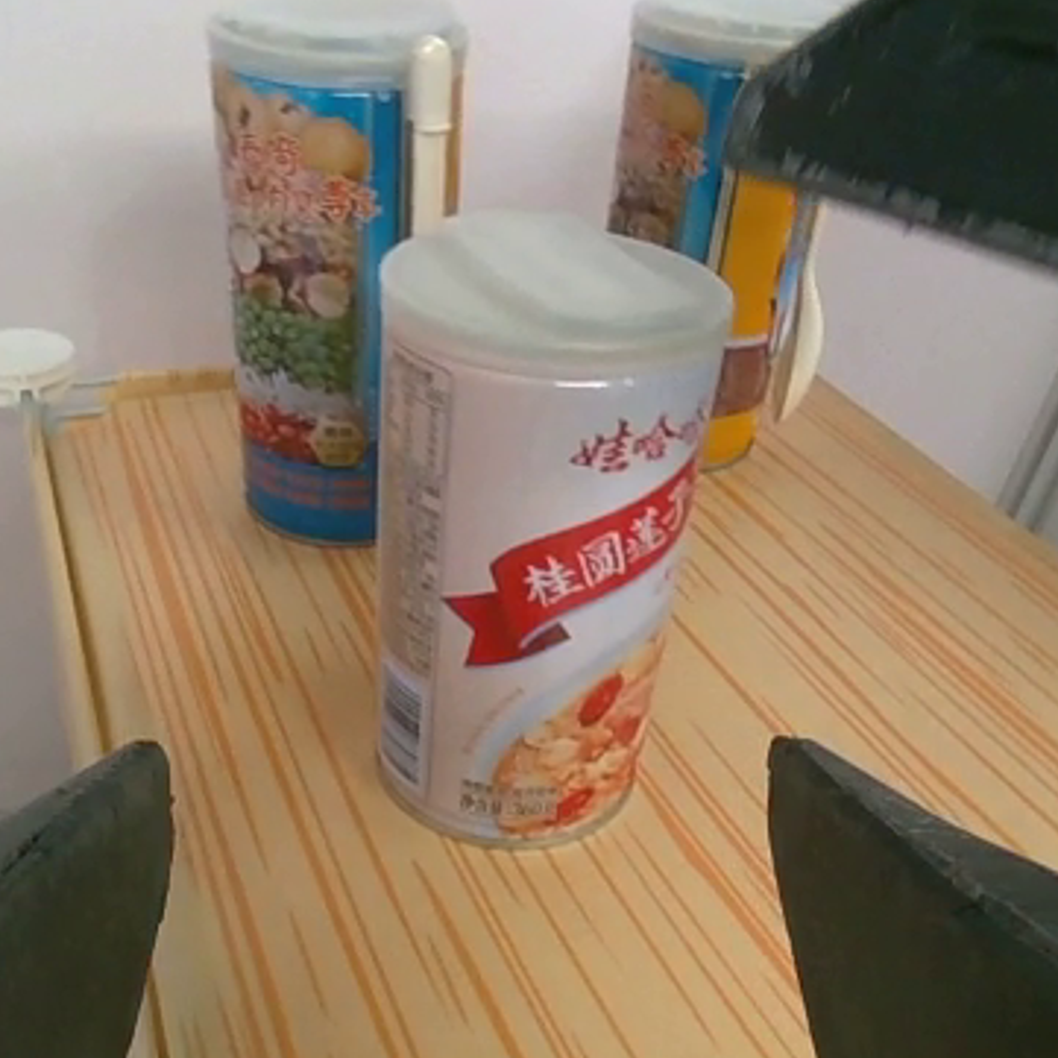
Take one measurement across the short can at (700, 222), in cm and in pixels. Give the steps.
Real size ≈ 6.4 cm
Edge pixels: (609, 211), (810, 236)
Apparent size = √((810 - 609)² + (236 - 211)²) = 203 px
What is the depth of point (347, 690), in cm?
29.4
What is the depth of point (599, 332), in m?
0.19
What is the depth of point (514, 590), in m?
0.21
